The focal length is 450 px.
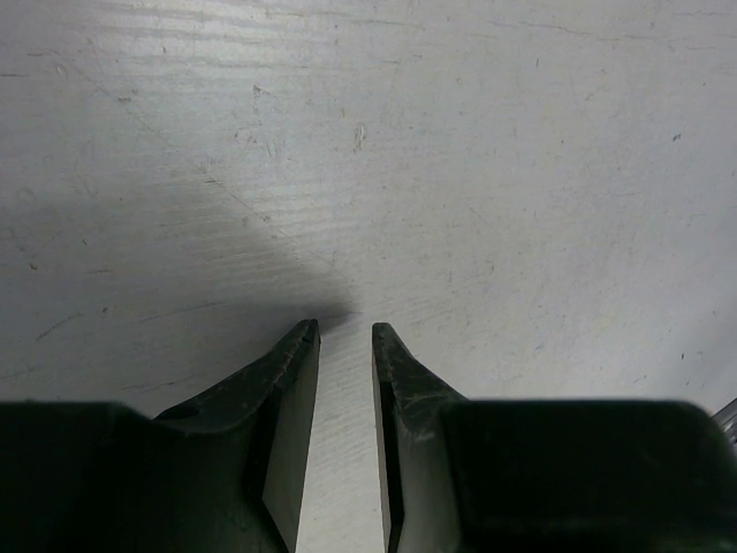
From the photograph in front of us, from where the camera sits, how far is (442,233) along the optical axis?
0.548ft

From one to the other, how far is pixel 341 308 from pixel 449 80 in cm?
8.1

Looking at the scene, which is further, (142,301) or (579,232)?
(579,232)

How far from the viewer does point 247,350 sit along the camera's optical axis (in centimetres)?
14.1

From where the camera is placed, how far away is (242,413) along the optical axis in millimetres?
75

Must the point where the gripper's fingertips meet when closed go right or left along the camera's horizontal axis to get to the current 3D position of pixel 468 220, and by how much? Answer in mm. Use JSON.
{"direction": "right", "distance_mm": 46}

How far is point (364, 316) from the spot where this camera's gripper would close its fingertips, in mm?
15

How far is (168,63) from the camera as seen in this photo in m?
0.099

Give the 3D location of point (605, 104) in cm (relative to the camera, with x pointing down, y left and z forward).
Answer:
(-7.5, -10.4, 18.9)

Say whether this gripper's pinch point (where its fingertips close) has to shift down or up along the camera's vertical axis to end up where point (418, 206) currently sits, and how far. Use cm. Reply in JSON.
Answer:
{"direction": "up", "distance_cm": 4.2}

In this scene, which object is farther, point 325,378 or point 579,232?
point 579,232

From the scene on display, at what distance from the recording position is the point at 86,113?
0.311 feet

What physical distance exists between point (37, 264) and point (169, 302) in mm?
31

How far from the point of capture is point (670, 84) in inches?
8.28

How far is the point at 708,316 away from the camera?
0.381 meters

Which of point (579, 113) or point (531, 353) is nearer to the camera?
point (579, 113)

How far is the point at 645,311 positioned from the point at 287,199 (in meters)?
0.278

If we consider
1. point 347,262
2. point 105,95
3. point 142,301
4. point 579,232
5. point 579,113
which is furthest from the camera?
point 579,232

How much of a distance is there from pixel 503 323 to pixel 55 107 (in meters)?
0.187

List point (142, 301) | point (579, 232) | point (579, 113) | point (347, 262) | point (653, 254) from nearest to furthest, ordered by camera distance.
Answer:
point (142, 301)
point (347, 262)
point (579, 113)
point (579, 232)
point (653, 254)

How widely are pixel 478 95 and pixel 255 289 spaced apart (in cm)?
9.7

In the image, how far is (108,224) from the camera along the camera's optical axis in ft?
0.346

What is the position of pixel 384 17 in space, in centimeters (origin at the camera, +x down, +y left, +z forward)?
(-7.1, -0.7, 12.2)

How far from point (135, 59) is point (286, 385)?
7.7 cm

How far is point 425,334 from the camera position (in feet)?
0.609

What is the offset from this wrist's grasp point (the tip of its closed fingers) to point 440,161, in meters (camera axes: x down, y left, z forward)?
(-0.057, -0.033, 0.003)

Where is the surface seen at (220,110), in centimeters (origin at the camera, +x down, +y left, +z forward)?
(-4.1, 3.4, 10.9)
